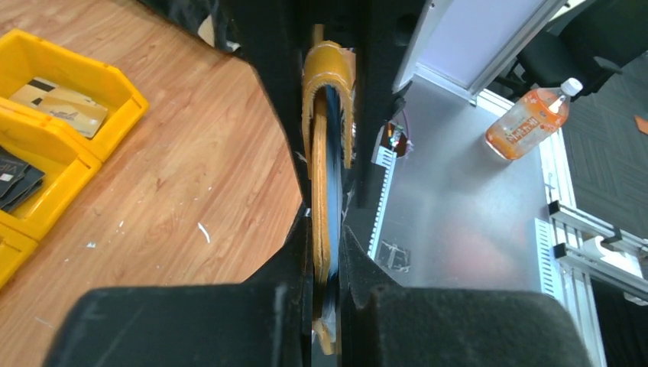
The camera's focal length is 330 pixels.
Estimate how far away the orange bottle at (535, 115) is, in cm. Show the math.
True size ≈ 9.4 cm
Edge pixels: (520, 98), (552, 133)
Apparent size = √((552 - 520)² + (133 - 98)²) = 47 px
Depth = focal length × true size / apparent size = 330 × 9.4 / 47 = 66.0 cm
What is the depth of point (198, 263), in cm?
44.6
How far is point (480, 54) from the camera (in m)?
0.79
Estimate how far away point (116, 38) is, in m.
0.59
